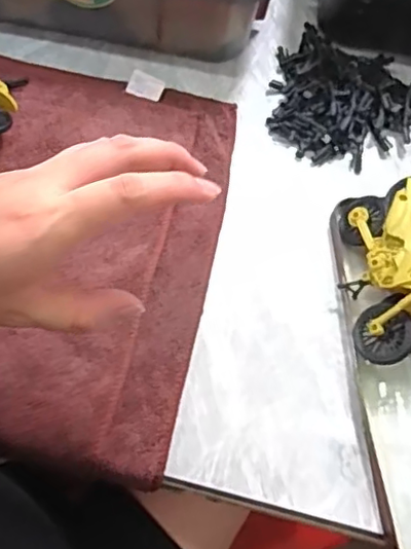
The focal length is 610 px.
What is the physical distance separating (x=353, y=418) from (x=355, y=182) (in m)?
0.176

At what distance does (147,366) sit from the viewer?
407mm

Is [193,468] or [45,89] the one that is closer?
[193,468]

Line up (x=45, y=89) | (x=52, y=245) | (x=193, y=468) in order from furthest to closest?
(x=45, y=89) > (x=193, y=468) > (x=52, y=245)

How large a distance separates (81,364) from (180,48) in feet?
0.937

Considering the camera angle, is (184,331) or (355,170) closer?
(184,331)

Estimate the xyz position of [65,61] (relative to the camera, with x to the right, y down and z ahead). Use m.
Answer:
(-0.121, -0.186, 0.499)

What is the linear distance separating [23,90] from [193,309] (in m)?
0.231

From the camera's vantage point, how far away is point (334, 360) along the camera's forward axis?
43.1 centimetres

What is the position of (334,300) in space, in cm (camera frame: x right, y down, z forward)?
(8.7, 1.6, 44.6)

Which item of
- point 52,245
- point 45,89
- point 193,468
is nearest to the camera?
point 52,245

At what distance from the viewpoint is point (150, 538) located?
0.465 meters

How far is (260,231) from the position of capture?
45.8cm

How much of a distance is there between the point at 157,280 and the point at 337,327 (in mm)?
125

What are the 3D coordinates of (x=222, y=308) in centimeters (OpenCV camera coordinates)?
(1.0, 2.2, 43.4)

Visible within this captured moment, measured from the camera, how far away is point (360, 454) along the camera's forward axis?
0.411m

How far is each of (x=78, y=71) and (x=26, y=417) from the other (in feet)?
0.944

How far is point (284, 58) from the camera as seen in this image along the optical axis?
0.518m

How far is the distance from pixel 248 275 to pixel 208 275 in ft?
0.097

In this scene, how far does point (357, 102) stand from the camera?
19.22 inches

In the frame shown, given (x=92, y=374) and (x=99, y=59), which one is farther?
(x=99, y=59)

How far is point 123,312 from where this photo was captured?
273mm

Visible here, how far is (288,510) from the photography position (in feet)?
1.293
